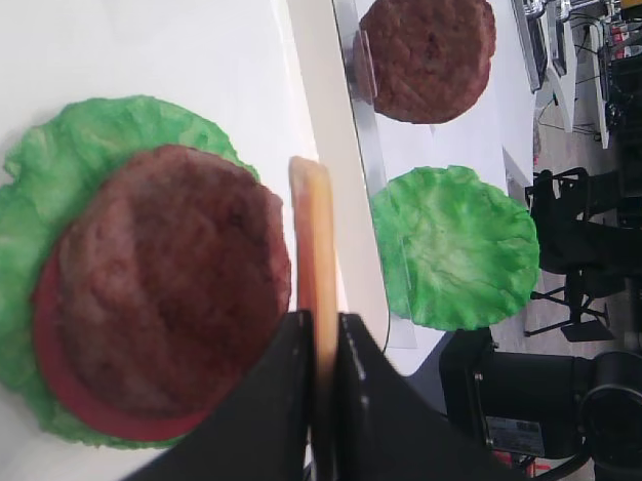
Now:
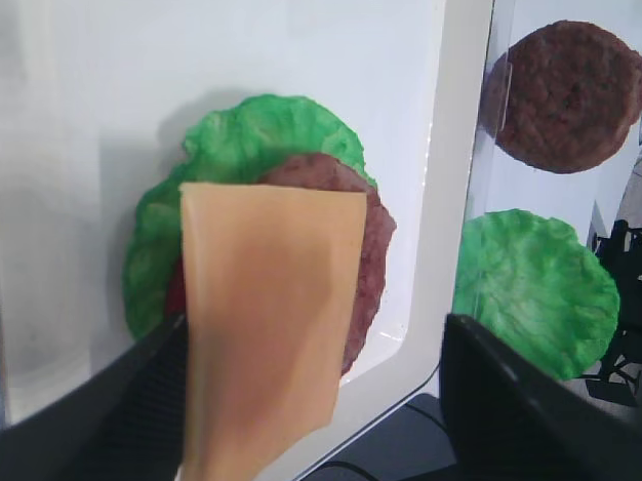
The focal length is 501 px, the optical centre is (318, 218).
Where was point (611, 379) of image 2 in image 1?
[583, 320]
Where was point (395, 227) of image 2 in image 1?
[281, 203]
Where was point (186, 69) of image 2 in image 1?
[1, 95]
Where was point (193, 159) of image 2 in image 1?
[18, 179]
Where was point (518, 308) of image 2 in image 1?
[448, 261]
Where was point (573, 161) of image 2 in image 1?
[451, 106]
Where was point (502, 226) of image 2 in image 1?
[408, 188]
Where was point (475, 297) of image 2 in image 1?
[405, 265]
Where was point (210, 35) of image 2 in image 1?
[21, 56]
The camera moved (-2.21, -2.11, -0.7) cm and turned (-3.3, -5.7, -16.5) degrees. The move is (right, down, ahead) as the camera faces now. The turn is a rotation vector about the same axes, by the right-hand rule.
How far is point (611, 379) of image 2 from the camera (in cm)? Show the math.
Match in image 1: (583, 320)
Lens distortion: small
Without the rotation = (583, 320) rotated by (3.3, 5.7, 16.5) degrees = (607, 376)
Shift in x = 607 - 611 = -4 px, too small to triangulate
Depth: about 301.4 cm
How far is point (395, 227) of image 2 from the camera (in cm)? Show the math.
Match in image 1: (281, 203)
Lens distortion: small
Without the rotation = (281, 203) rotated by (3.3, 5.7, 16.5) degrees = (340, 172)
Shift in x = 340 - 395 = -55 px
Pixels from centre = 340 - 318 = 22 px
Depth = (focal length * move right - pixels from centre * move ahead) / shift = (501 * (-2.21) - 22 * (-0.7)) / (-55) = (-1107.21 - (-15.4)) / (-55) = -1091.81 / (-55) = 19.9 cm
